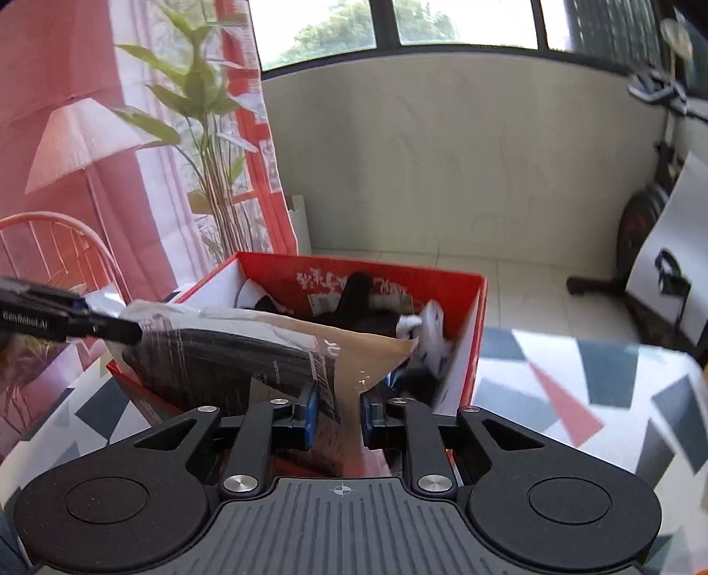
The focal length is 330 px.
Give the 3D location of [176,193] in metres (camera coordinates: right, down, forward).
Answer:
(-0.328, -0.235, 0.582)

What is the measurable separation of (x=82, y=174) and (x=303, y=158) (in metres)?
1.320

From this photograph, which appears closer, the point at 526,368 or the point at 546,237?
the point at 526,368

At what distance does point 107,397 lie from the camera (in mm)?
398

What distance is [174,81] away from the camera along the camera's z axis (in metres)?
0.484

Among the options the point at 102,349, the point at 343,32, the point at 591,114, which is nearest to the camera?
the point at 102,349

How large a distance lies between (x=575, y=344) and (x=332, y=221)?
1.513 meters

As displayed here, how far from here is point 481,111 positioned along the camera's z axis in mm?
1120

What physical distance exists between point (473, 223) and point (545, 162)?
46.8 cm

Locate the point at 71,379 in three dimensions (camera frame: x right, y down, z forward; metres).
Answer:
(-0.473, 0.124, 0.432)

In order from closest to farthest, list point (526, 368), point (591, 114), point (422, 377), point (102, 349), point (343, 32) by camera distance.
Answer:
1. point (422, 377)
2. point (526, 368)
3. point (102, 349)
4. point (591, 114)
5. point (343, 32)

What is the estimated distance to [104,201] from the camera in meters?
0.443

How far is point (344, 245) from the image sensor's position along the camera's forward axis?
180.2 cm

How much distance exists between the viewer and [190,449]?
6.6 centimetres

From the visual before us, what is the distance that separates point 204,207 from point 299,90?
42.95 inches

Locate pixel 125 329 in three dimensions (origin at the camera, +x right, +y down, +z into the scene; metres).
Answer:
(-0.158, 0.015, 0.207)

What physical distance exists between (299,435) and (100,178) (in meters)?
0.580

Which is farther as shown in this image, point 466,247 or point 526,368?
point 466,247

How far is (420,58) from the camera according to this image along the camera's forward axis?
1.070 metres

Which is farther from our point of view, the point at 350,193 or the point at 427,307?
the point at 350,193

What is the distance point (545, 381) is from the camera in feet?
1.070

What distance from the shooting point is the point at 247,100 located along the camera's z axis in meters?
0.666

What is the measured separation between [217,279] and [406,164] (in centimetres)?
128.2
